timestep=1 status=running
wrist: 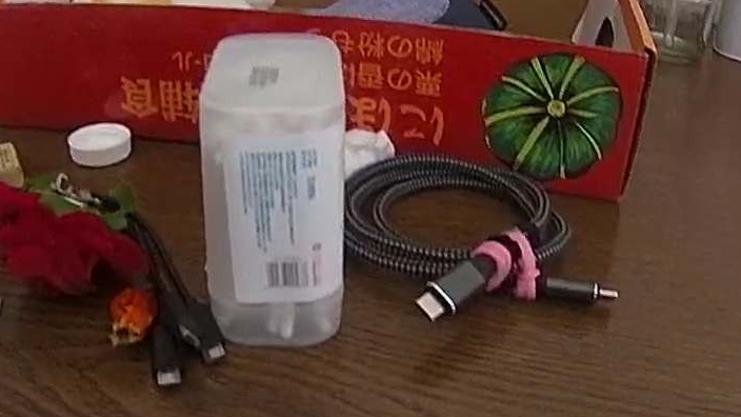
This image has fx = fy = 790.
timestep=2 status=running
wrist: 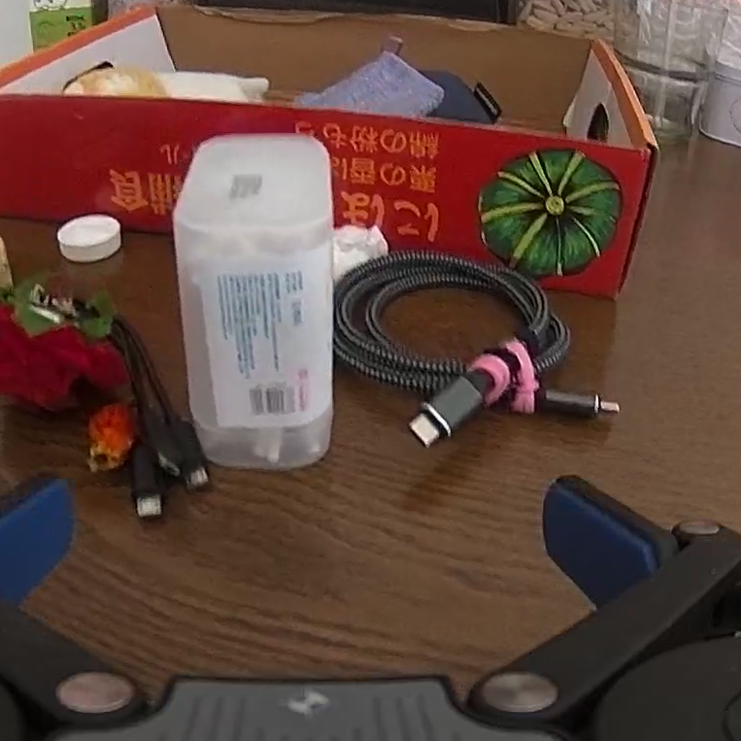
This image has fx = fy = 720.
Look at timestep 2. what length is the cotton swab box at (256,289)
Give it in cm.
10.1
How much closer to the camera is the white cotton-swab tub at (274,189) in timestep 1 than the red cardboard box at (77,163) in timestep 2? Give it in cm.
11.0
